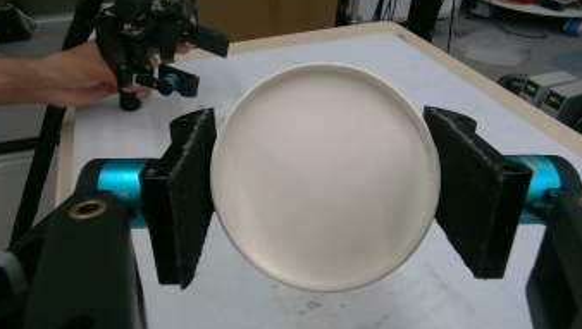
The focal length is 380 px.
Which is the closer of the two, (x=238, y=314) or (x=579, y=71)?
(x=238, y=314)

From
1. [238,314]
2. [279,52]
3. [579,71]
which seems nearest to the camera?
[238,314]

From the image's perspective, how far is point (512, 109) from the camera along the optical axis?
503mm

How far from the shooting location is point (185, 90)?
1.177ft

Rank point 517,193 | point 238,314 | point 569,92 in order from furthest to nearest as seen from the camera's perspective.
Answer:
point 569,92, point 238,314, point 517,193

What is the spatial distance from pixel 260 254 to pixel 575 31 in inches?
122.36

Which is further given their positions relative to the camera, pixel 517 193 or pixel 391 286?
pixel 391 286

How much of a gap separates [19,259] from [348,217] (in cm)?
6.8

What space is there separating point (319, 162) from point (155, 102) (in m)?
0.420

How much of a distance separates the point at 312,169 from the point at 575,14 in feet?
9.940

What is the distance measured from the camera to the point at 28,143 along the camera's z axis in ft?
4.475

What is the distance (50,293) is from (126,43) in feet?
1.205

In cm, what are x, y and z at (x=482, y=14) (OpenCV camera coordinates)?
(137.9, -107.8, 265.5)

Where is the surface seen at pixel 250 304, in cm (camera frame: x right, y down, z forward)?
(-2.9, 9.9, 26.9)

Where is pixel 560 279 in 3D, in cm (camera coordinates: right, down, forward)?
(5.1, 2.2, 7.1)

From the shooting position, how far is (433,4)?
137.1 cm

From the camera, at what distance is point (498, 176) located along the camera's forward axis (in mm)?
72

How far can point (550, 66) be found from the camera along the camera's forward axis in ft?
6.860

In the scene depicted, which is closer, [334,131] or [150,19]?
[334,131]

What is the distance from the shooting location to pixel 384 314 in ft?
0.870

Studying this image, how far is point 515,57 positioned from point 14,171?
8.282ft

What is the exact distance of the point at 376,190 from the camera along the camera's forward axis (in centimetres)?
9.2

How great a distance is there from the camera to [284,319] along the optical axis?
261 millimetres
